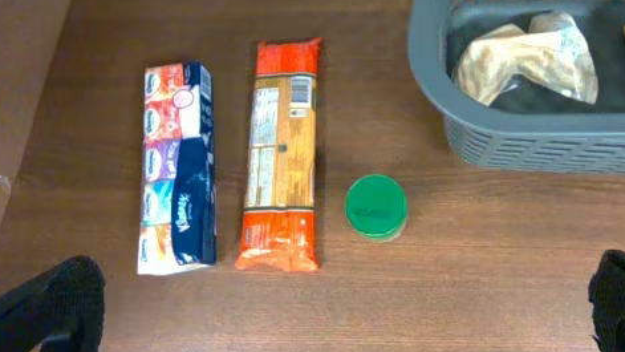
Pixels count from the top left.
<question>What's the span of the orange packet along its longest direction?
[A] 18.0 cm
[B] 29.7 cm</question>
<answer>B</answer>
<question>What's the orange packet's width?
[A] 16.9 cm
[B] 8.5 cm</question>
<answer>B</answer>
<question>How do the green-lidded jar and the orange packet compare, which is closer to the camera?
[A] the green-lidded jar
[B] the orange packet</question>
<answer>A</answer>
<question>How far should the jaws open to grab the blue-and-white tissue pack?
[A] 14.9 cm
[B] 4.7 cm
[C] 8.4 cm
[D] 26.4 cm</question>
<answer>C</answer>
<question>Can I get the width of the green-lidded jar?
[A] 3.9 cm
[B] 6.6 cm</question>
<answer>B</answer>
